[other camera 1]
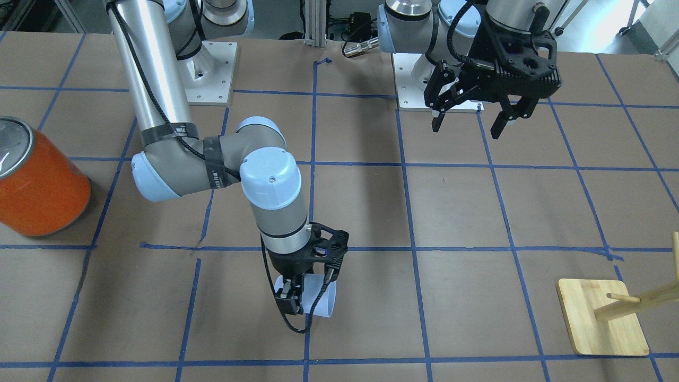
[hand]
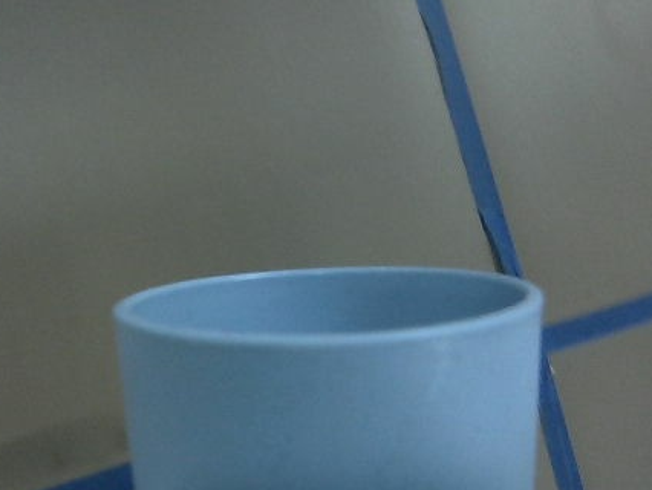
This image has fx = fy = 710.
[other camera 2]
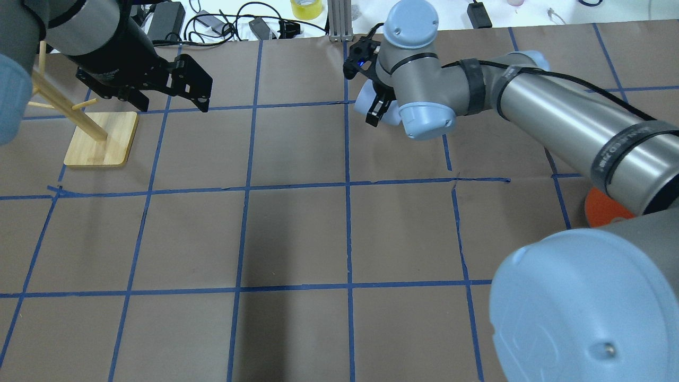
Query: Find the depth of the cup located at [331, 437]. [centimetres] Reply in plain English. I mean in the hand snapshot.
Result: It's 11.1cm away.
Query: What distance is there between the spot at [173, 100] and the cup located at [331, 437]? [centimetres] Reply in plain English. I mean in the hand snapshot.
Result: roughly 16.1cm
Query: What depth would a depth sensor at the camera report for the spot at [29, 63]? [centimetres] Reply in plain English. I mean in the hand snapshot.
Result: Depth: 22.7cm.
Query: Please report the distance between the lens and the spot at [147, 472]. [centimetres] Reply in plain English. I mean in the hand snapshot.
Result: Depth: 12.8cm.
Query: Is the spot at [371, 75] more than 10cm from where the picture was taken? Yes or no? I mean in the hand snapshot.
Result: Yes
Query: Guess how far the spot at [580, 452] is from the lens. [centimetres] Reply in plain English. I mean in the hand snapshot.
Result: It's roughly 27.4cm from the lens.
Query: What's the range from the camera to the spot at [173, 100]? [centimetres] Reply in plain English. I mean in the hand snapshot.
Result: Around 24.0cm.
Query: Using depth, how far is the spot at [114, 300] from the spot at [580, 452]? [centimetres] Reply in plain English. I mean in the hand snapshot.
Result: Approximately 18.3cm.
